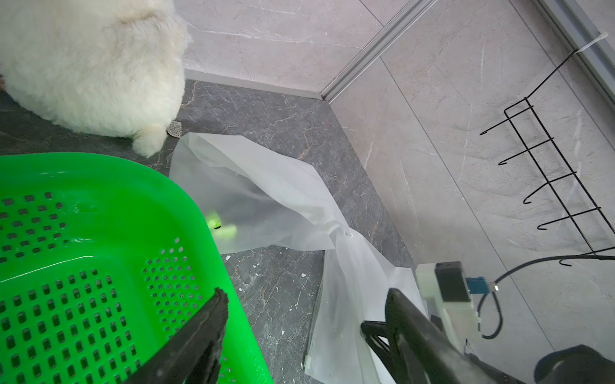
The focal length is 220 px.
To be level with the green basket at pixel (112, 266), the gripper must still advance 3 inches.
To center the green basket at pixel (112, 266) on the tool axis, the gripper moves 7 inches left and 2 inches down.
